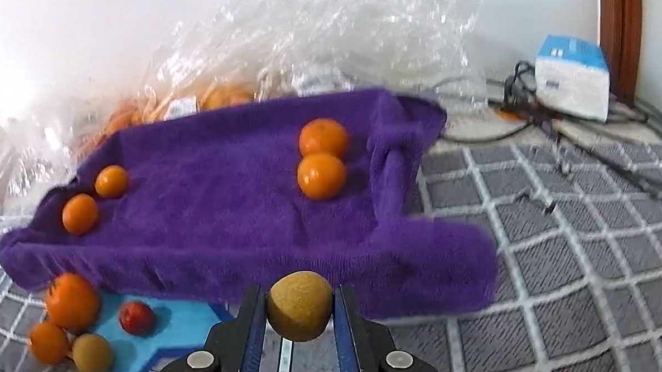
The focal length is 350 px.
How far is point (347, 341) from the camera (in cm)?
9.1
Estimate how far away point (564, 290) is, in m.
0.139
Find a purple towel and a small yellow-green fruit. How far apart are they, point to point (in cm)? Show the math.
Purple towel: at (213, 214), depth ≈ 26.2 cm
Small yellow-green fruit: at (300, 299), depth ≈ 11.0 cm
Gap across the image ≈ 7.1 cm
Depth gap = 26.2 − 11.0 = 15.2 cm
Distance = √(gap across the image² + depth gap²) = √(7.1² + 15.2²) = 16.8 cm
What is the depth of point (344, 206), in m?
0.235
